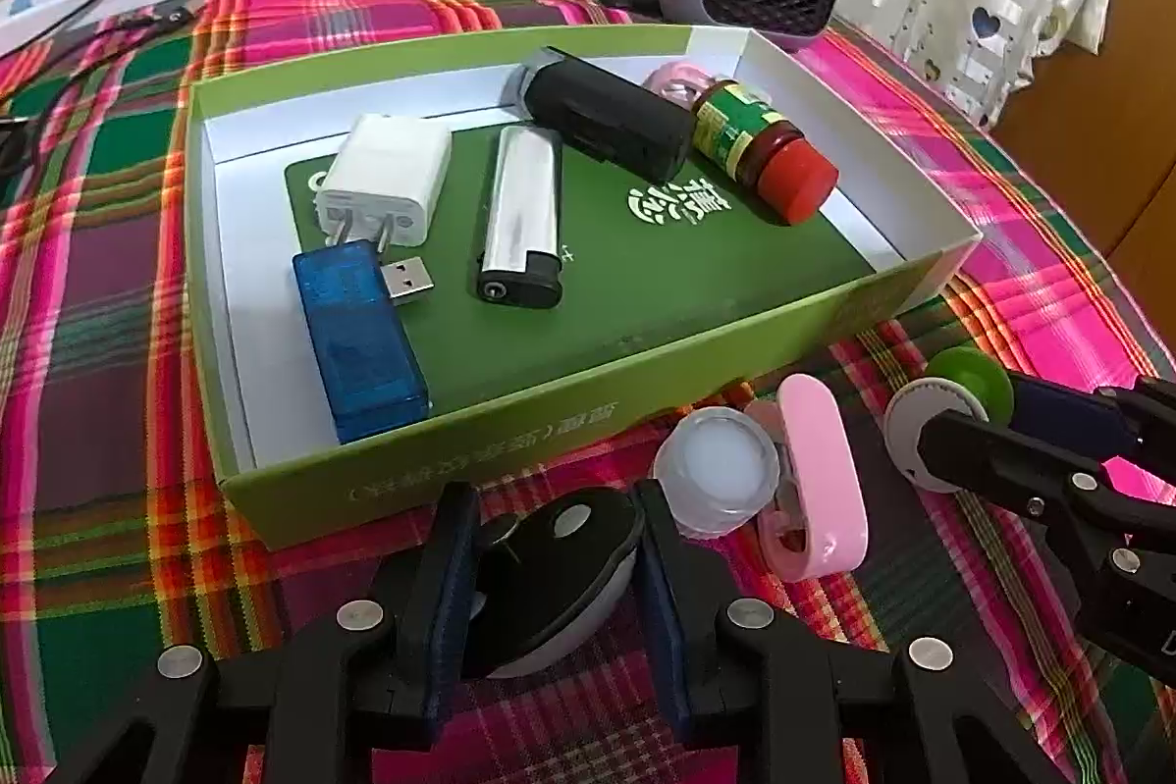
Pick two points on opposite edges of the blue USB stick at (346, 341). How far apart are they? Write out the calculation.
Physical size ≈ 2.1 cm
Edge pixels: (314, 350), (401, 326)
Size in the image = √((401 - 314)² + (350 - 326)²) = 90 px
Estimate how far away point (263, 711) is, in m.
0.061
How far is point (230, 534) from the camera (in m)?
0.115
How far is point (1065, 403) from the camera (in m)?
0.126
